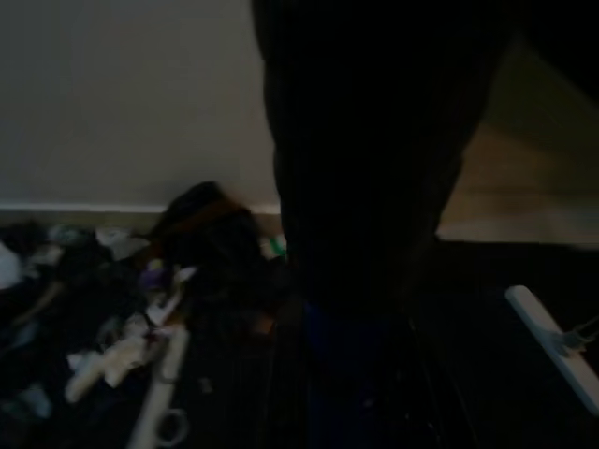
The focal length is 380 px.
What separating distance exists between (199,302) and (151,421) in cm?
24.3

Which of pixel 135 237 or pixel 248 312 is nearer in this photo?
pixel 248 312

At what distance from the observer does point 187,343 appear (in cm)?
82.0

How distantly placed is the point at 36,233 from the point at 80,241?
0.117m

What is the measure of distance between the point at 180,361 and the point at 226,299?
156 mm

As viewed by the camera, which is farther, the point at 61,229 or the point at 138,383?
the point at 61,229

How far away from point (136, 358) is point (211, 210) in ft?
1.149

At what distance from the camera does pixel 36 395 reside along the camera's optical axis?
0.788m

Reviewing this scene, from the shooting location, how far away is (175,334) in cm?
83.6

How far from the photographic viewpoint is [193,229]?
0.883 m

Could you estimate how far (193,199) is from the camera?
873 mm

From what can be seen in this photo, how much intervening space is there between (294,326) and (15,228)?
120.5cm

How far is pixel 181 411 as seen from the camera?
732 millimetres

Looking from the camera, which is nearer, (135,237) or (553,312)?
(553,312)

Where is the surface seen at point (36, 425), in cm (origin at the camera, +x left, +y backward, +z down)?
(53.0, -75.8, 40.1)

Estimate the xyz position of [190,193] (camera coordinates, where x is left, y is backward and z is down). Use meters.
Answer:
(0.254, -0.873, -0.071)

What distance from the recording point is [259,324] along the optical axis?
825 millimetres

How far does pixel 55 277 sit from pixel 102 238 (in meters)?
0.148

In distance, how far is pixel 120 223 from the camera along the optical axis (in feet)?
3.350

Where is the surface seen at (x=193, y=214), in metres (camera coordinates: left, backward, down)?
(0.251, -0.883, -0.022)

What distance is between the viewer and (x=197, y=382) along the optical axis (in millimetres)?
767
